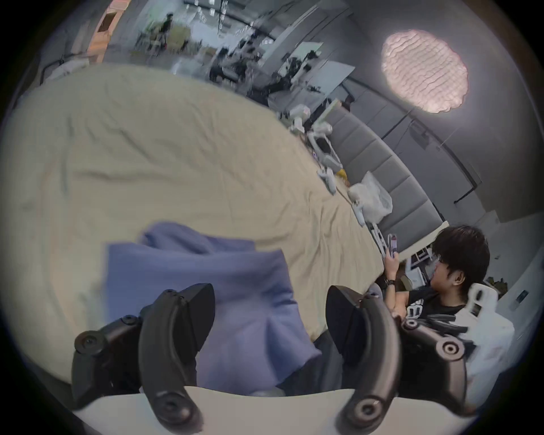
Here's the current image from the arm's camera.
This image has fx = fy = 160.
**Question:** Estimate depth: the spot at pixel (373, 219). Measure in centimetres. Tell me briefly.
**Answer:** Estimated at 73.9 centimeters.

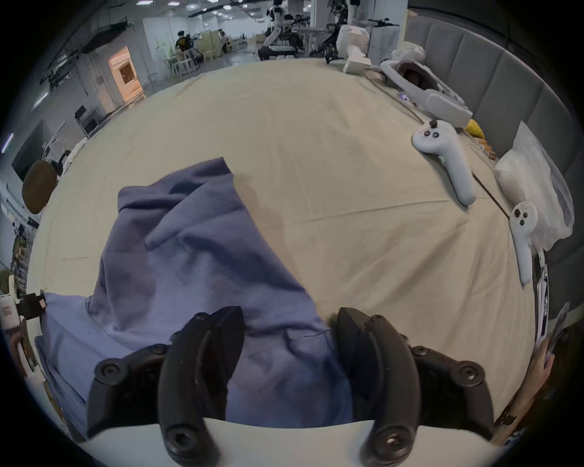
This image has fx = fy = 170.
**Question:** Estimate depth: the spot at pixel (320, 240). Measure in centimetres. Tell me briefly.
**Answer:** Estimated at 12.1 centimeters.

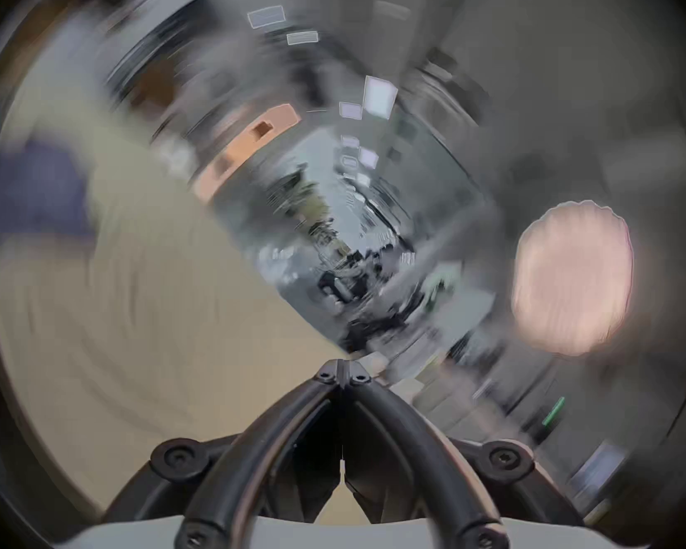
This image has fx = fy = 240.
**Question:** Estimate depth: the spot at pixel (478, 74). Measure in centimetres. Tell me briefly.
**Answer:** Estimated at 305.4 centimeters.

